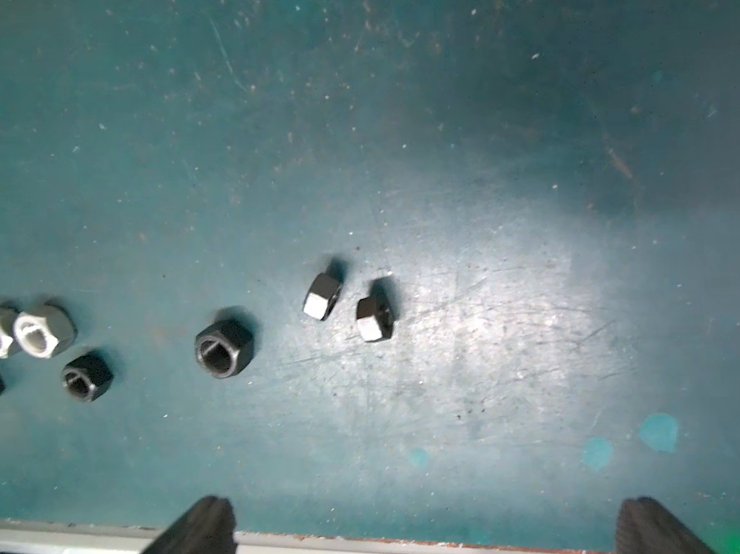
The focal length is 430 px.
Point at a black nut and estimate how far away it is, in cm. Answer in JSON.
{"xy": [87, 376], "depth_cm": 23.1}
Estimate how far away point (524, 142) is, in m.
0.161
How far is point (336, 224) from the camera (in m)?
0.186
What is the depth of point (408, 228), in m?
0.180
